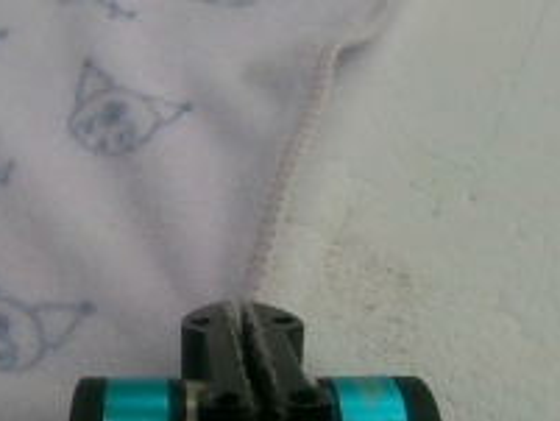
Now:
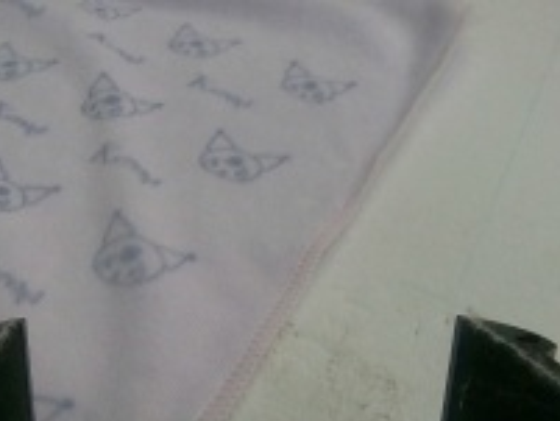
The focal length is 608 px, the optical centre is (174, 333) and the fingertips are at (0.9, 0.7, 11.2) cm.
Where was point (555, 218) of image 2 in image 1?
out of view
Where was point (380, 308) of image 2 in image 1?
[393, 182]
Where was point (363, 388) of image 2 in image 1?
[370, 286]
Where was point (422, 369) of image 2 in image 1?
[441, 259]
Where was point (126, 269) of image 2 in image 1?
[113, 133]
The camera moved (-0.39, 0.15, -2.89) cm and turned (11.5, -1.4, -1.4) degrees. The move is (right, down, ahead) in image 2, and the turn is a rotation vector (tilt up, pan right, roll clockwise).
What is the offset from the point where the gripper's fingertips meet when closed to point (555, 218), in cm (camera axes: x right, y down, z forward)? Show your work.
Match in image 1: out of view, so can't triangulate
Estimated depth ≈ 19.6 cm
Right of the camera = (x - centre x) × depth / focal length = (555 - 174) × 19.6 / 608 = 12.3 cm
Down from the camera = (y - centre y) × depth / focal length = (218 - 333) × 19.6 / 608 = -3.7 cm
Offset = (right, down, depth) - fingertips = (12.3, -3.7, 19.6) - (0.9, 0.7, 11.2) = (11.4, -4.4, 8.4) cm
Would closing now pinch that exact spot? no
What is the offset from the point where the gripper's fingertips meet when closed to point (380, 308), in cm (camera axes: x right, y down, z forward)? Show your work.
Match in image 1: (393, 182)
Lens distortion: small
With the camera's turn undone = (393, 182) rotated by (-11.5, 1.4, 1.4) degrees = (406, 312)
Parallax in x = 406 - 380 = 26 px
Pixels from centre = 406 - 174 = 232 px
Depth = (focal length × move right - pixels from centre × move ahead) / parallax = (608 × (-0.39) - 232 × (-2.89)) / 26 = (-237.12 - (-670.48)) / 26 = 433.36 / 26 = 16.7 cm
Right of the camera = (x - centre x) × depth / focal length = (380 - 174) × 16.7 / 608 = 5.7 cm
Down from the camera = (y - centre y) × depth / focal length = (308 - 333) × 16.7 / 608 = -0.7 cm
Offset = (right, down, depth) - fingertips = (5.7, -0.7, 16.7) - (0.9, 0.7, 11.2) = (4.8, -1.4, 5.5) cm
Would closing now pinch that exact spot? no
